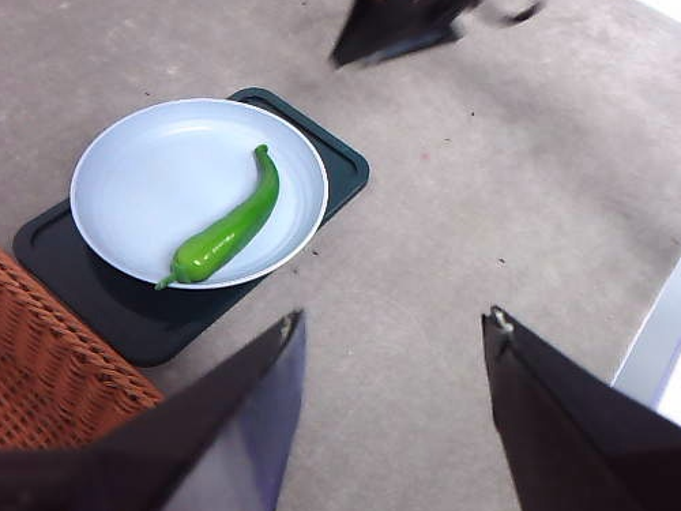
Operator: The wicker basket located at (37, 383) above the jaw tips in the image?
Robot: No.
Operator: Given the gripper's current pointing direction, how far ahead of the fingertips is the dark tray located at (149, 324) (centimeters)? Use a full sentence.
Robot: The fingertips would come level with the dark tray located at (149, 324) after a forward move of 28.2 cm.
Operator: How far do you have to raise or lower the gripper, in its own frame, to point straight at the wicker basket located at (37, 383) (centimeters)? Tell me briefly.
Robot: Shift 18.2 cm down.
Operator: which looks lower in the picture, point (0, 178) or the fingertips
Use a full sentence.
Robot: The fingertips are lower in the picture.
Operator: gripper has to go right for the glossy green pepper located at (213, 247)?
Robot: No
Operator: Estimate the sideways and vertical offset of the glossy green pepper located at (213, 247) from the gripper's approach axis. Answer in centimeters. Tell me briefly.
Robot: Shift 14.0 cm to the left and 12.4 cm down.
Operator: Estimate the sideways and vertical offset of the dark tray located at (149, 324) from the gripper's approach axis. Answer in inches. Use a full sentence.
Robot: The gripper should go 7.2 in to the left and 6.8 in down.
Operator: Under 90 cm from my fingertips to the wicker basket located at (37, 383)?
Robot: Yes
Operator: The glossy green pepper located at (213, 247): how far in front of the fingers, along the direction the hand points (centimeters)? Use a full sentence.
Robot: Only counting the approach direction, the glossy green pepper located at (213, 247) is forward of the fingertip plane by 31.5 cm.
